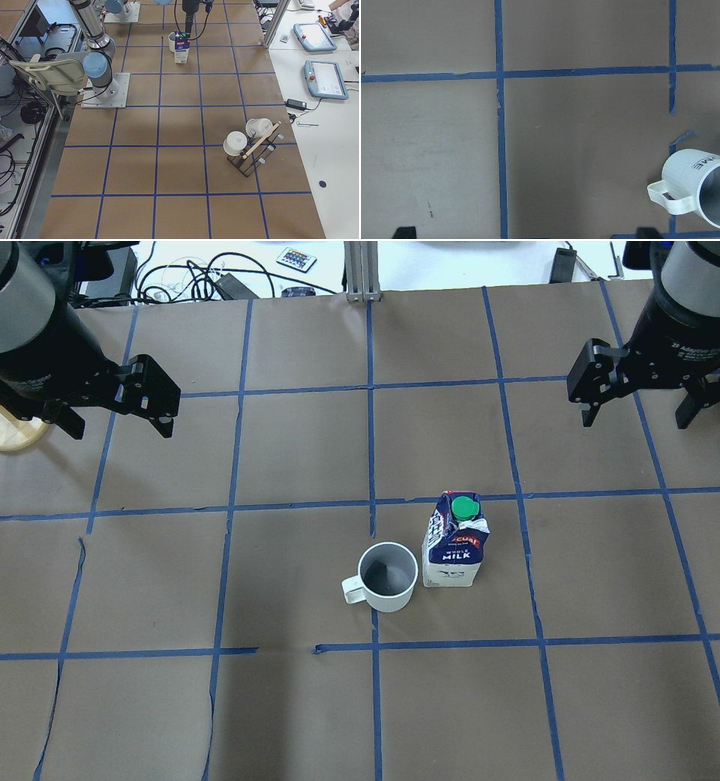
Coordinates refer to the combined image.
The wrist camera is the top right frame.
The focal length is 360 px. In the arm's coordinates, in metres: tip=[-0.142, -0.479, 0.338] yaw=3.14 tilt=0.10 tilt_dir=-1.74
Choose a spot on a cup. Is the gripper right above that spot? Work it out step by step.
Cup: pixel (711, 187)
Going straight down, the gripper lands at: (503, 144)
Offset right in the image ≈ 0.289 m
Offset up in the image ≈ -0.067 m
Image right, in the arm's axes = (cos(yaw), sin(yaw)) = (cos(3.14), sin(3.14)) = (-1.000, 0.002)
Image up, in the arm's axes = (-sin(yaw), cos(yaw)) = (-0.002, -1.000)
Move = offset right × image right + offset up × image up = 0.289 × (-1.000, 0.002) + (-0.067) × (-0.002, -1.000) = (-0.289, 0.068) m
Goal = tip + move = (-0.142, -0.479) + (-0.289, 0.068) = (-0.431, -0.411) m
Distance to move = √((-0.289)² + 0.068²) = 0.297 m
Lined up (within 0.02 m)? 0.297 ≥ 0.02, so no
